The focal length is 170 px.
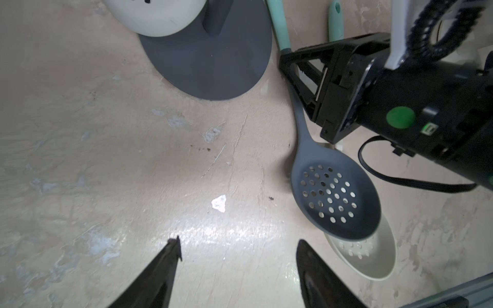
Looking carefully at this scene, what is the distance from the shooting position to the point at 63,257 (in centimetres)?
14.0

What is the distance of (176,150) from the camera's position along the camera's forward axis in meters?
0.17

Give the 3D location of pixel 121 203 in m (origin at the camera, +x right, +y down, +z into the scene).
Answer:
(-0.103, 0.045, 0.153)

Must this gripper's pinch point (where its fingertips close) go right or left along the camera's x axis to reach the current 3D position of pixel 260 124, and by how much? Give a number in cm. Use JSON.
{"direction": "right", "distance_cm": 2.5}

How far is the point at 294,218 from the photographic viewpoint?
217 millimetres

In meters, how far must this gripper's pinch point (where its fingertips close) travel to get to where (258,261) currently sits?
0.13

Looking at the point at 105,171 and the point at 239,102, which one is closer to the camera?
the point at 105,171

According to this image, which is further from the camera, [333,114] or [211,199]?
[211,199]

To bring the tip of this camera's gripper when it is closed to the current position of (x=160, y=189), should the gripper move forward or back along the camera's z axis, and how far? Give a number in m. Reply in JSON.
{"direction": "forward", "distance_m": 0.068}

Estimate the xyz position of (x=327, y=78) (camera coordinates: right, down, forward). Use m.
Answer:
(0.072, -0.054, 0.139)

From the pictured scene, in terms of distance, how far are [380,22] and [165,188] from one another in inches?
14.58

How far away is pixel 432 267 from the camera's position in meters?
0.33

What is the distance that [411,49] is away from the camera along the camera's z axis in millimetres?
105

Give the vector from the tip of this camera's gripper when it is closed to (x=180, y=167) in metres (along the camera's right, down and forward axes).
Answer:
(-0.057, -0.034, 0.073)

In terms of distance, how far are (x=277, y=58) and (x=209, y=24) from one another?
8.4 centimetres

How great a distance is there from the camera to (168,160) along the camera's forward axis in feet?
0.54

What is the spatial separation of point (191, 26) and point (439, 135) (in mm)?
206

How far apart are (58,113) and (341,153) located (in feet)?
0.94

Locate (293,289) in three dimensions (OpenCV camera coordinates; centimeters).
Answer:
(7.0, 16.7, 21.9)

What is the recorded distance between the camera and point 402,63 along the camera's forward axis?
0.379 ft

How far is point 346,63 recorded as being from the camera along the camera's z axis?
0.409 feet

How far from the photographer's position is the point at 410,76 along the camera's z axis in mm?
116

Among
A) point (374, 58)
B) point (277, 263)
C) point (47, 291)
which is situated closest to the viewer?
point (374, 58)

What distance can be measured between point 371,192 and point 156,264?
224mm

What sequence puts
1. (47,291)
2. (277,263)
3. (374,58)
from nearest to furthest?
(374,58) < (47,291) < (277,263)

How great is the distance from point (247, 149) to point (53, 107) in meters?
0.17
